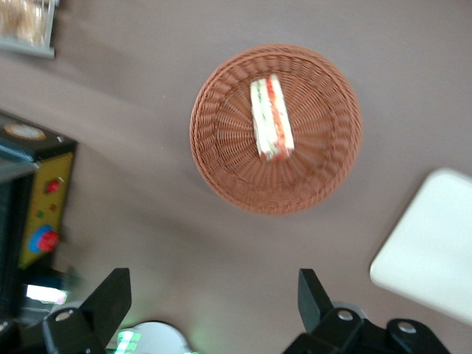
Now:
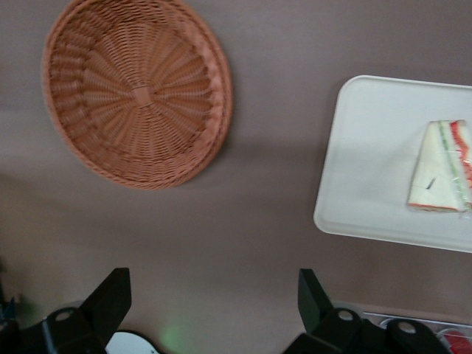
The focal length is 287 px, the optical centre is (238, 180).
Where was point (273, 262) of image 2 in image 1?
hidden
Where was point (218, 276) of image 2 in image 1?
[269, 296]
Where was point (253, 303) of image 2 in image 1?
[289, 325]
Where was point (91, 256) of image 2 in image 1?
[157, 249]
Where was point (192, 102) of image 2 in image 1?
[310, 151]
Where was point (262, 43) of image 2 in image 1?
[383, 123]
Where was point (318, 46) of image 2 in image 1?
[425, 139]
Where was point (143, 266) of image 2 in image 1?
[204, 271]
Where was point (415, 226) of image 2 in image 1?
[446, 296]
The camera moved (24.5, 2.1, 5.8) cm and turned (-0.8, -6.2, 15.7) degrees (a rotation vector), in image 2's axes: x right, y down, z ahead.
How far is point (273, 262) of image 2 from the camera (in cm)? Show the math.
Match in image 1: hidden, so can't triangulate
Depth by eye ≈ 55.2 cm
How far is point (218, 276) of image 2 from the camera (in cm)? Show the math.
Match in image 1: (269, 296)
Lens distortion: small
Without the rotation = (269, 296) rotated by (0.8, 6.2, -15.7) degrees = (331, 277)
Shift in x = 331 − 218 = 113 px
Pixels from centre = 331 − 238 = 93 px
Depth = (focal length × move right − pixels from centre × move ahead) ÷ shift = (287 × 24.5 − 93 × 5.8) ÷ 113 = (7031.5 − 539.4) ÷ 113 = 6492.1 ÷ 113 = 57.5 cm
